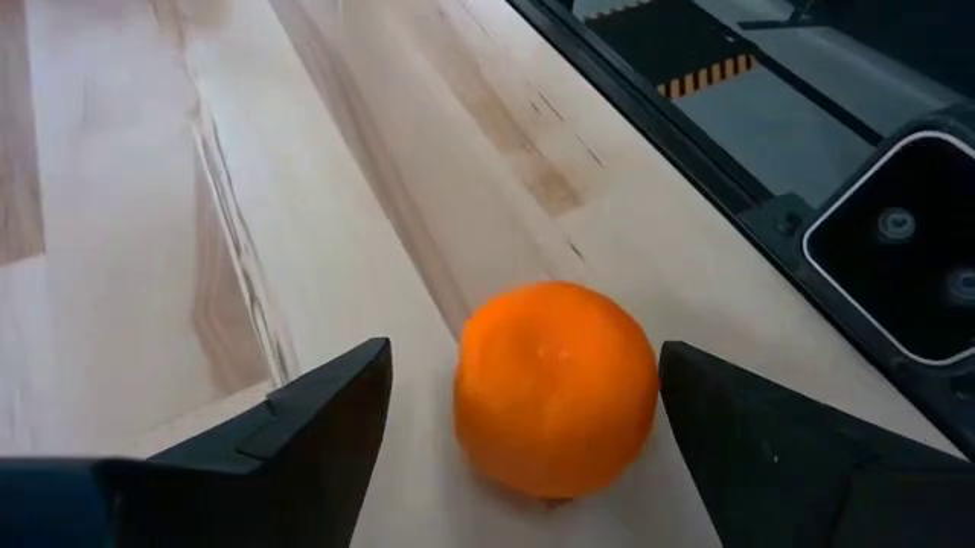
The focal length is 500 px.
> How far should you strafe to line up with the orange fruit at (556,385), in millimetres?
2 mm right
